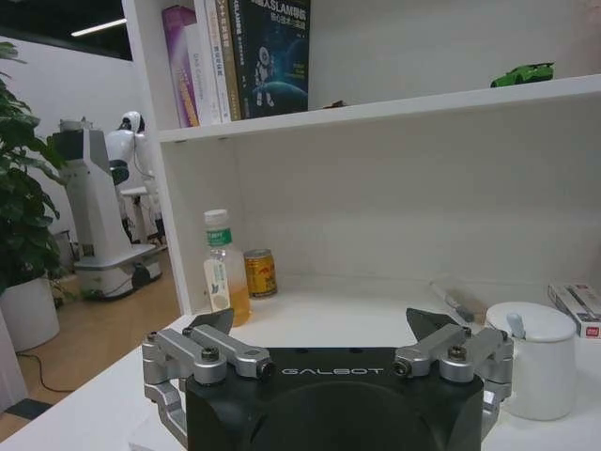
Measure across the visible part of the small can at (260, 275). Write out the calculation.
True size: about 9.7 cm
Edge pixels: (258, 249), (263, 297)
Apparent size = sqrt((263 - 258)^2 + (297 - 249)^2) = 48 px
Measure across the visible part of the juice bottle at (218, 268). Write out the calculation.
True size: about 6.7 cm
Edge pixels: (205, 270), (244, 265)
Apparent size = sqrt((244 - 205)^2 + (270 - 265)^2) = 39 px
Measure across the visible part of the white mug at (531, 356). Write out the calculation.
True size: about 12.1 cm
Edge pixels: (530, 304), (533, 419)
Apparent size = sqrt((533 - 530)^2 + (419 - 304)^2) = 115 px
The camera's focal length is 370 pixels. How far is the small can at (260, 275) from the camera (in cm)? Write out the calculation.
Distance from the camera = focal length * true size / apparent size = 370 * 9.7 / 48 = 74.8 cm
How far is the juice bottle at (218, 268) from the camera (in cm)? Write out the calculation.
Distance from the camera = focal length * true size / apparent size = 370 * 6.7 / 39 = 63.6 cm
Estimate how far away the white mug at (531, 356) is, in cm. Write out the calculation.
Distance from the camera = focal length * true size / apparent size = 370 * 12.1 / 115 = 38.9 cm
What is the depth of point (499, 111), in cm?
63.1
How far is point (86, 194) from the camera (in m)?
2.643
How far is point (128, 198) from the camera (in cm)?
373.8
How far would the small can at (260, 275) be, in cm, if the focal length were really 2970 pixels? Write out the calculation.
Distance from the camera = focal length * true size / apparent size = 2970 * 9.7 / 48 = 600.2 cm
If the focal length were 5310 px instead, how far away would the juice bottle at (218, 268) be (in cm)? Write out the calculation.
Distance from the camera = focal length * true size / apparent size = 5310 * 6.7 / 39 = 912.2 cm
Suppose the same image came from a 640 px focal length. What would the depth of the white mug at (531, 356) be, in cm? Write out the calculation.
Distance from the camera = focal length * true size / apparent size = 640 * 12.1 / 115 = 67.3 cm
